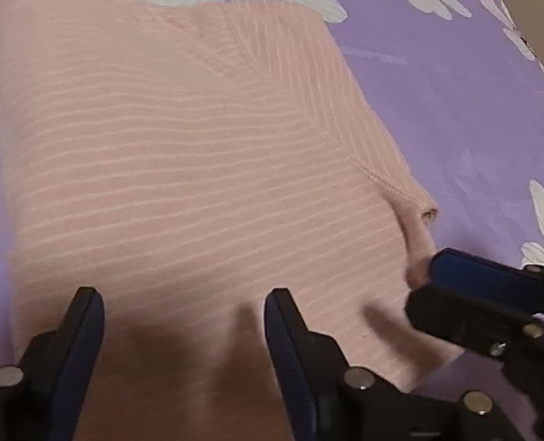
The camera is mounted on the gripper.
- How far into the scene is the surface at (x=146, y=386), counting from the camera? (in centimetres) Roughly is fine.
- Approximately 12 centimetres
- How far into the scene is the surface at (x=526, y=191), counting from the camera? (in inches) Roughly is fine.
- Approximately 12 inches
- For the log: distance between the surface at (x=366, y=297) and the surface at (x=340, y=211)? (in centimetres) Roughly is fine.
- Approximately 4 centimetres
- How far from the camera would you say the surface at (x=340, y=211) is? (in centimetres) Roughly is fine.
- Approximately 18 centimetres
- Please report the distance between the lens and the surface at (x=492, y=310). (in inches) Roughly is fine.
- Approximately 5 inches
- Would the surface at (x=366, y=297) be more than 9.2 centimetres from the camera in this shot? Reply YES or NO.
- YES
